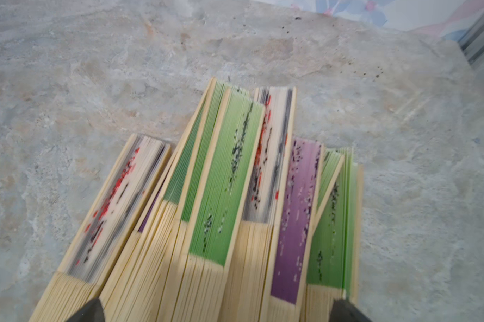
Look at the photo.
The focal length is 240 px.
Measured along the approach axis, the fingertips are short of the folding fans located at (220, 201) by 2.3 inches.
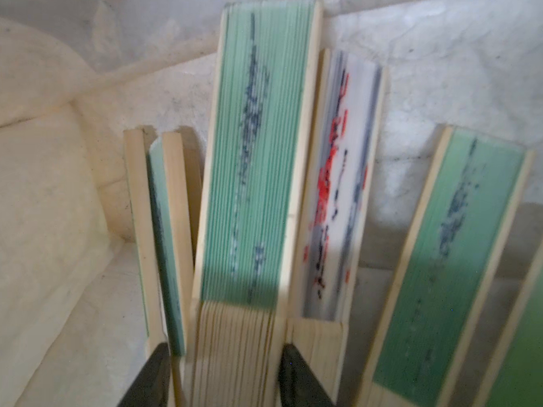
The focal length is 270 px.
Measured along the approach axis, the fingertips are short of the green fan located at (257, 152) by 1.3 inches.
